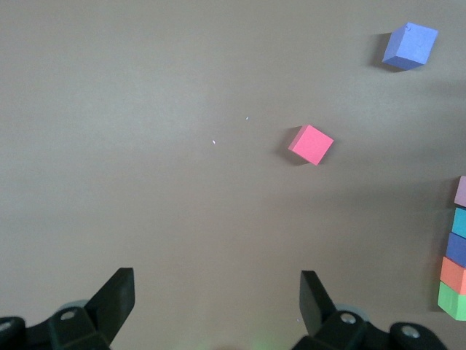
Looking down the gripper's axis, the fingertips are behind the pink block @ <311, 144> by 40 centimetres.
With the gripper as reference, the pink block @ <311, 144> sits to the right.
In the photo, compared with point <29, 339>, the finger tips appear higher.
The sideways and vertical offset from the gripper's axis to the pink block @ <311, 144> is 16 centimetres right and 9 centimetres up.
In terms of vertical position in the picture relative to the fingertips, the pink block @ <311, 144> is further up.
